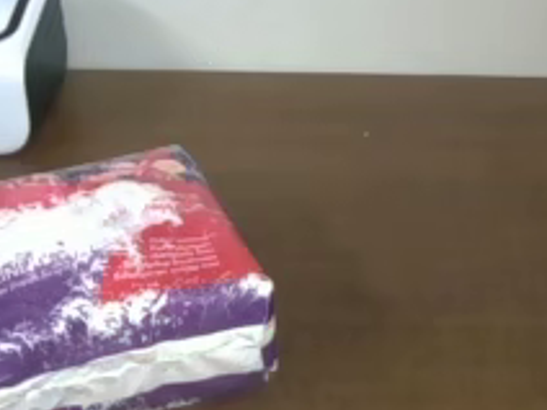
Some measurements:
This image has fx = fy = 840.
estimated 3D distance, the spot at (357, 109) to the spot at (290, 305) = 209mm
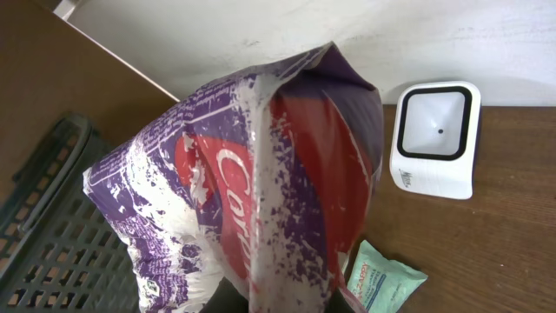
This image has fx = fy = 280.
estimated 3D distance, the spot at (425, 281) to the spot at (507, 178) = 153mm
